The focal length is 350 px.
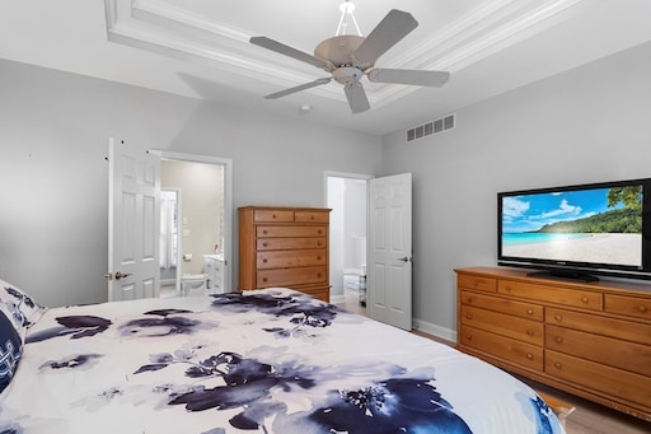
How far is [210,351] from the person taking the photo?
140 cm

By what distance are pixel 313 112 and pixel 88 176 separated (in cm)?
244

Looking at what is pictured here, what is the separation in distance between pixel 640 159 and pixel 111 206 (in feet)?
13.6

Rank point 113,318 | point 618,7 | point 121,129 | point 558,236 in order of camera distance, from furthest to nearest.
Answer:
1. point 121,129
2. point 558,236
3. point 618,7
4. point 113,318

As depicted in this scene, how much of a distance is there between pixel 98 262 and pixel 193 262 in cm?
362

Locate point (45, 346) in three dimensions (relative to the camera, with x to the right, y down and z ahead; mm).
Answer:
(-1135, 526, 1410)

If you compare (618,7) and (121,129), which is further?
(121,129)

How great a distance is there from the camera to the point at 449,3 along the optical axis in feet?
8.35

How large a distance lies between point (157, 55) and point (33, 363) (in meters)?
2.52

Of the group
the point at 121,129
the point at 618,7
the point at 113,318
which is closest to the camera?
the point at 113,318

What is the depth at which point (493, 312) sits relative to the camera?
3.06 m

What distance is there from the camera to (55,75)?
318 centimetres

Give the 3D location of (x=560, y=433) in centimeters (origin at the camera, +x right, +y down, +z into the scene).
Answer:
(79, 73, 117)

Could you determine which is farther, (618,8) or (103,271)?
(103,271)

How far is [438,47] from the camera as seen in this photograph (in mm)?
3039

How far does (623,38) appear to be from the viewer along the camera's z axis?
266 cm

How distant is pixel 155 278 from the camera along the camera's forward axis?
342cm

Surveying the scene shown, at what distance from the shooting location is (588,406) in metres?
2.57

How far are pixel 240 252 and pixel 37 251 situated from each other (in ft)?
5.98

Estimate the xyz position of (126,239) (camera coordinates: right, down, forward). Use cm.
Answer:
(-171, 20, 302)

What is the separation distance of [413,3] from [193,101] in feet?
8.05

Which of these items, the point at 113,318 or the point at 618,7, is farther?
the point at 618,7

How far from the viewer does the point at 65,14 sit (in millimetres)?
2438
